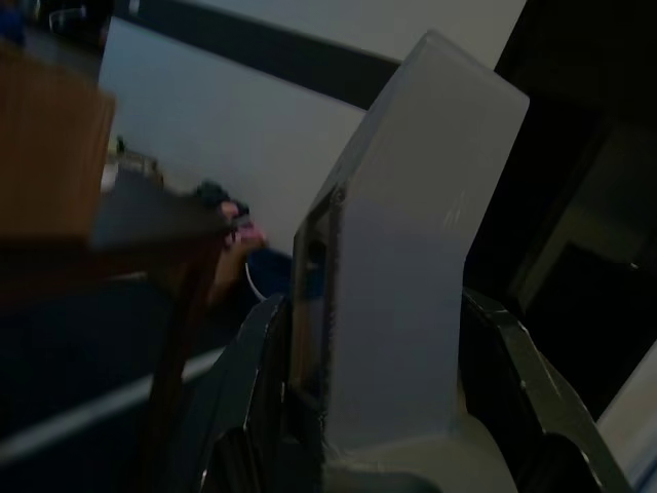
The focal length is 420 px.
the surface at (391, 131) depth (from camera): 79 millimetres
the surface at (255, 382) depth (from camera): 68 millimetres
camera range to the surface at (527, 393): 67 millimetres
straight-line distance the surface at (461, 202) to the surface at (255, 382): 51 millimetres
the surface at (401, 224) z distance from camera: 77 millimetres
